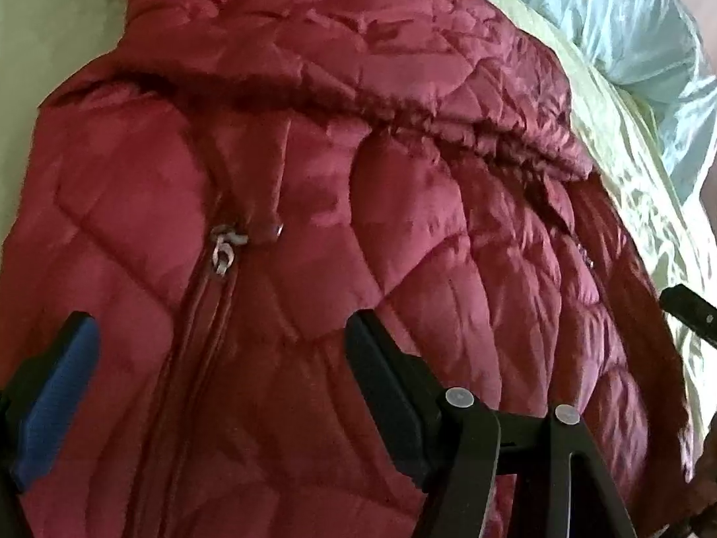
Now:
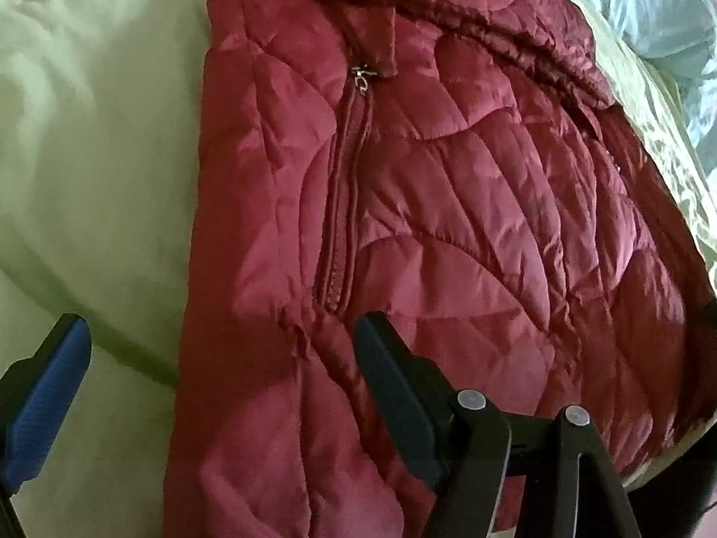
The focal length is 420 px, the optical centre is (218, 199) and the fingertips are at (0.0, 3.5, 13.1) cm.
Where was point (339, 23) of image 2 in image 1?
[205, 151]
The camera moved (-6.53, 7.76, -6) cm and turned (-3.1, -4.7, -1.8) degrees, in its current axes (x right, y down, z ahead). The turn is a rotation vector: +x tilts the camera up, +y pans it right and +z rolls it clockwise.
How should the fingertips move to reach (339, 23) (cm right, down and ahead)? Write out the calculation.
Same point in image 1: (205, 151)
Lens distortion: too large to triangulate
Depth by eye: about 22.6 cm
Right of the camera: about 7.1 cm
Down from the camera: about -10.4 cm
Offset = (right, down, depth) - fingertips = (7.1, -10.4, 22.6) - (0.0, 3.5, 13.1) = (7.1, -13.9, 9.5) cm
Between the fingers? no
